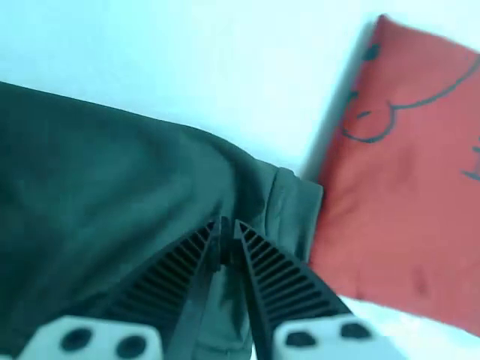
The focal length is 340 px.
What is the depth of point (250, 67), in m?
0.181
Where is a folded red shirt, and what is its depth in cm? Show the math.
Pixel: (421, 180)
Opposite edges: (395, 23), (395, 308)
Size in pixels = 308 - 23 = 285 px
Actual size ~ 15.1 cm
Depth = focal length * actual size / size in pixels = 340 * 15.1 / 285 = 18.0 cm
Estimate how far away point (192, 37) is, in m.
0.176
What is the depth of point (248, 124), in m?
0.187
